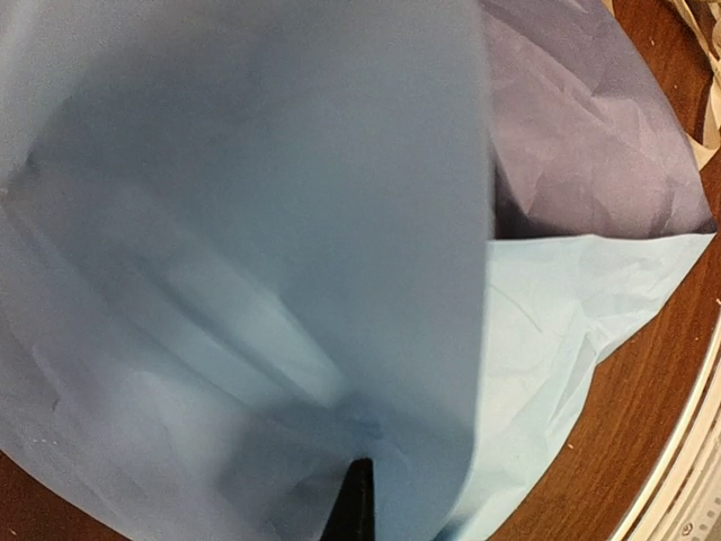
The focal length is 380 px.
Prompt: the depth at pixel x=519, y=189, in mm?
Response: It's about 146 mm away.

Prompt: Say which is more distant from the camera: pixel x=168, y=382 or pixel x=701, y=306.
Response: Pixel x=701, y=306 is further.

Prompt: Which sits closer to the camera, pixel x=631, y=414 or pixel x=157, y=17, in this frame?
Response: Pixel x=157, y=17, it seems.

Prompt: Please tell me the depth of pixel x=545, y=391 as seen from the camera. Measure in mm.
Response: I'd say 139 mm.

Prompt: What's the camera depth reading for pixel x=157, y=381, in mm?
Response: I'd say 130 mm.

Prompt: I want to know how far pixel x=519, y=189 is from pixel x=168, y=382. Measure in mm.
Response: roughly 162 mm

